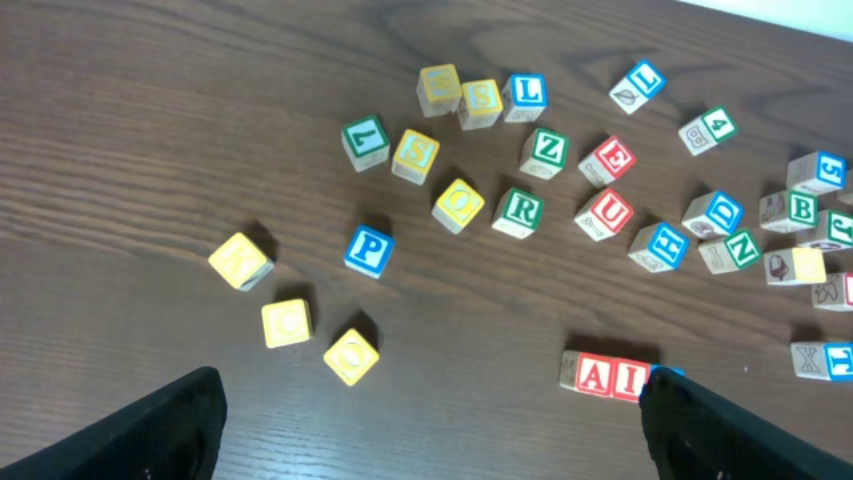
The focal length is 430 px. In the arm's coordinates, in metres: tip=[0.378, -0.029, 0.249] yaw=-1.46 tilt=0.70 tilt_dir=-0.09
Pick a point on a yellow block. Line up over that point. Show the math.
Yellow block: pixel (351, 358)
Spot straight below the gripper: (377, 355)
Error right in the picture ~ -0.019 m
Error up in the picture ~ -0.001 m
Picture right, in the arm's axes = (cos(yaw), sin(yaw)) = (cos(-1.46), sin(-1.46)) = (0.111, -0.994)
Picture up, in the arm's axes = (-sin(yaw), cos(yaw)) = (0.994, 0.111)
Move = error right * picture right + error up * picture up = -0.019 * (0.111, -0.994) + (-0.001) * (0.994, 0.111) = (-0.003, 0.019) m
Goal = tip + move = (0.378, -0.029) + (-0.003, 0.019) = (0.375, -0.010) m
Distance to move = sqrt((-0.003)**2 + 0.019**2) = 0.019 m
Lined up before the move (within 0.02 m)? 0.019 < 0.02, so yes
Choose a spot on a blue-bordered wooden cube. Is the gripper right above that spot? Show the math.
Blue-bordered wooden cube: pixel (371, 247)
Spot straight below the gripper: (377, 355)
Error right in the picture ~ -0.007 m
Error up in the picture ~ 0.079 m
Picture right, in the arm's axes = (cos(yaw), sin(yaw)) = (cos(-1.46), sin(-1.46)) = (0.111, -0.994)
Picture up, in the arm's axes = (-sin(yaw), cos(yaw)) = (0.994, 0.111)
Move = error right * picture right + error up * picture up = -0.007 * (0.111, -0.994) + 0.079 * (0.994, 0.111) = (0.078, 0.016) m
Goal = tip + move = (0.378, -0.029) + (0.078, 0.016) = (0.456, -0.013) m
Distance to move = sqrt(0.078**2 + 0.016**2) = 0.080 m
Lined up (within 0.02 m)? 0.080 >= 0.02, so no
